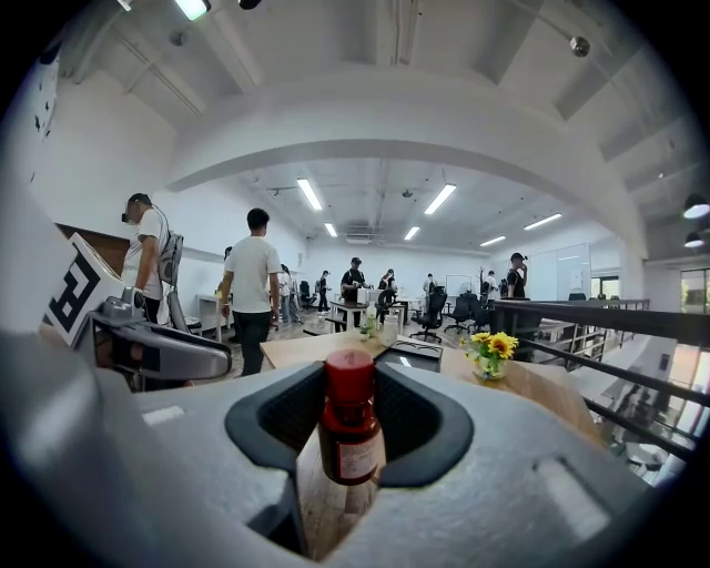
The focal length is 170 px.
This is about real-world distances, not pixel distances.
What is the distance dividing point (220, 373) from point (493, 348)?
28.05 inches

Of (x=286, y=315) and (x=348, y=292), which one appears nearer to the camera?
(x=348, y=292)

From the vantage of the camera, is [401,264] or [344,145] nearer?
[344,145]

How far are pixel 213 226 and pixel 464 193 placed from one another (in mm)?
5433

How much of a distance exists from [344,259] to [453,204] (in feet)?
12.366

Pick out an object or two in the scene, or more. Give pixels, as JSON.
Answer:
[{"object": "bottle", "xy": [351, 444]}]

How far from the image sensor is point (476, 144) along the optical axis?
961 mm

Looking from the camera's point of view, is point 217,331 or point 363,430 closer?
point 363,430

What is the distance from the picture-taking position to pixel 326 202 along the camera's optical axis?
4.331m

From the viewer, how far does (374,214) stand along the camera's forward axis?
504.0 cm

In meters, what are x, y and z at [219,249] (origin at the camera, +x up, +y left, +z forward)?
(0.626, 2.547, 2.645)

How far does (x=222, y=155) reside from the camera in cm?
113.3

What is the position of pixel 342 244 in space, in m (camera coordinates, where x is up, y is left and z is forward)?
(1.322, 0.413, 5.810)

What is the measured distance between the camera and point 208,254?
7.983ft

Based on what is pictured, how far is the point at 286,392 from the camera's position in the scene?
0.208 feet

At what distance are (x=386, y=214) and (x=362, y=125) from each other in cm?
419.8

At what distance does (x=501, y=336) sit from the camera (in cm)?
48.1

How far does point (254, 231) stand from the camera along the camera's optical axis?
4.515 ft
